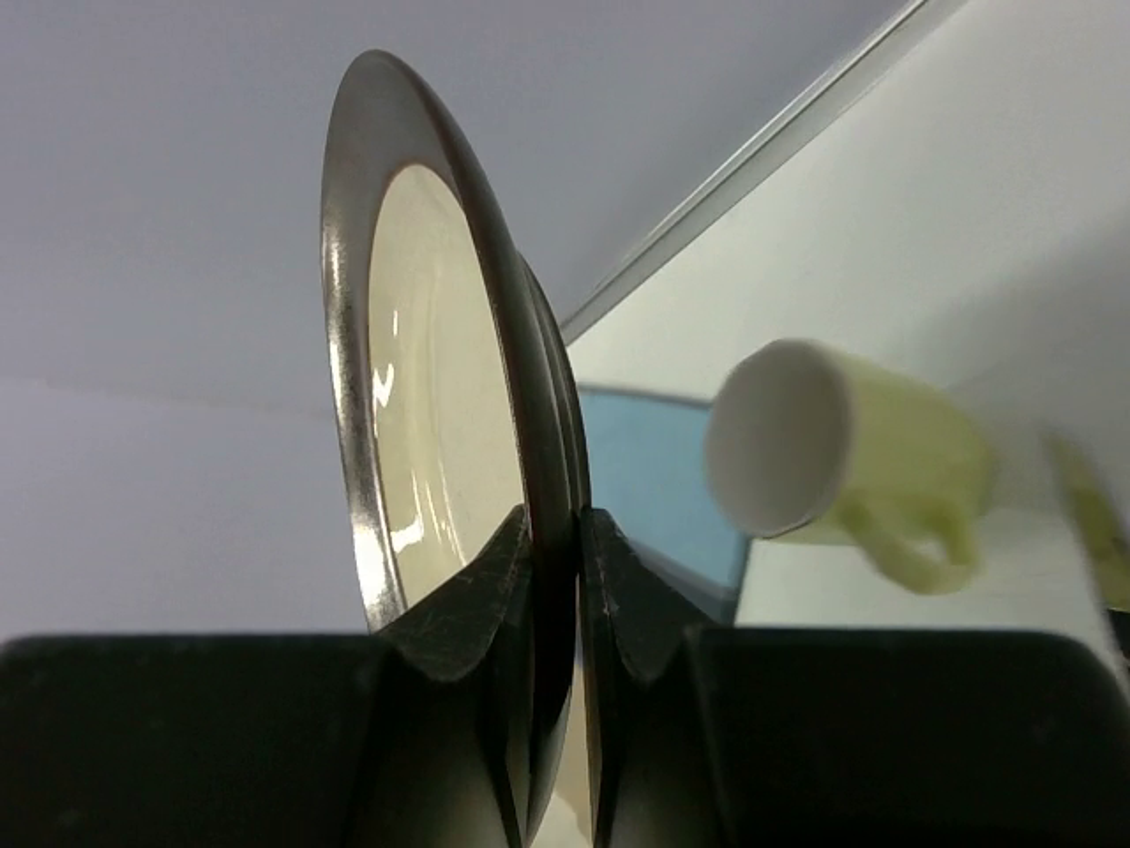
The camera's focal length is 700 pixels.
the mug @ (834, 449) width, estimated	7.6 centimeters.
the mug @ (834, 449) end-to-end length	12.6 centimeters.
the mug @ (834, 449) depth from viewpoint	26.1 centimeters.
